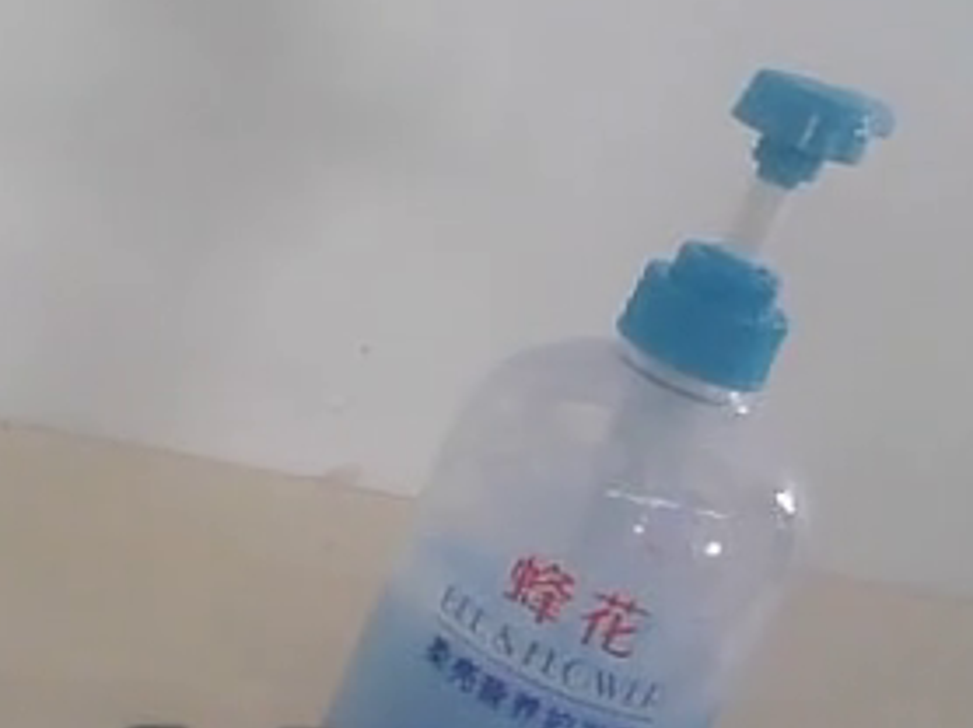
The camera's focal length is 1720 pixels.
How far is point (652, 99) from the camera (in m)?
0.678
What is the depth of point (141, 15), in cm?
61.5
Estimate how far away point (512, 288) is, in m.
0.712
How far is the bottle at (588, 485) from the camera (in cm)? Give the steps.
True span: about 8.0 cm
Edge pixels: (459, 421), (781, 582)
Span in pixels = sqrt((781 - 459)^2 + (582 - 421)^2) = 360 px
Distance = focal length * true span / span in pixels = 1720 * 8.0 / 360 = 38.2 cm
